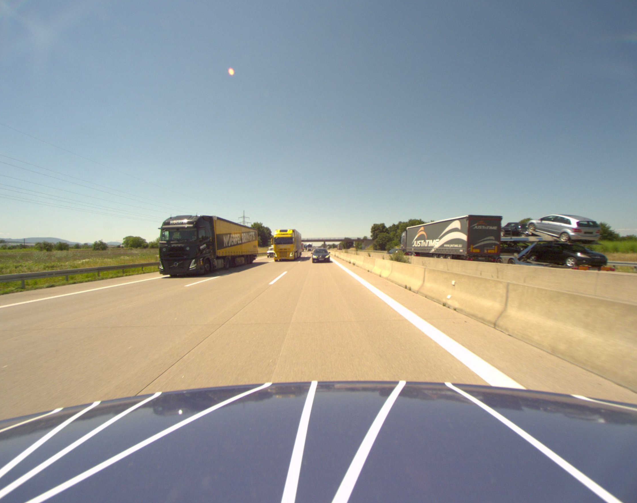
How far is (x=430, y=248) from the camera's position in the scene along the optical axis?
26609 millimetres

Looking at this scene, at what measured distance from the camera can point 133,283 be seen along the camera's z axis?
13661 millimetres

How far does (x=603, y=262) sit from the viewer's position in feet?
50.1

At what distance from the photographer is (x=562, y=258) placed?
17783 millimetres

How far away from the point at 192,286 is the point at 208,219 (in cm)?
641

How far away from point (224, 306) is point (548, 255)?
71.0ft

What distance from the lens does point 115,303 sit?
332 inches

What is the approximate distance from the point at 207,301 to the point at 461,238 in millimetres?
19827

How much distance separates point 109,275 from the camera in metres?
19.3

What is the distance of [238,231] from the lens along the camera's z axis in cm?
2355

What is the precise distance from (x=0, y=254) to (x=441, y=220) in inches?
2867

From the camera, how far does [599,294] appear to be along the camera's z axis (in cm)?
519

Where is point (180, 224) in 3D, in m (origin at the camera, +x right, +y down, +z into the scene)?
(-8.35, -1.63, 15.54)

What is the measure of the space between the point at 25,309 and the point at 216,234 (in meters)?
10.8

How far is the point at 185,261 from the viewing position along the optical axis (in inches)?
598

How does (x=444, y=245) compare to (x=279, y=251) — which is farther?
(x=279, y=251)

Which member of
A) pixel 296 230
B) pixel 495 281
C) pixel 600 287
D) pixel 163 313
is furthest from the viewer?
pixel 296 230

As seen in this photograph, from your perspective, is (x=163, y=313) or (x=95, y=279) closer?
(x=163, y=313)

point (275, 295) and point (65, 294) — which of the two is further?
point (65, 294)

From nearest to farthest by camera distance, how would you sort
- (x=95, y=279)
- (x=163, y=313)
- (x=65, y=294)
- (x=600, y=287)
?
(x=600, y=287) → (x=163, y=313) → (x=65, y=294) → (x=95, y=279)

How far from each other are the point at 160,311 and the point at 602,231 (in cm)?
2208

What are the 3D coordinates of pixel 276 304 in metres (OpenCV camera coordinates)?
(-1.29, 1.57, 7.75)

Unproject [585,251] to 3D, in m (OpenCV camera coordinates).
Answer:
(16.48, 0.03, 16.41)
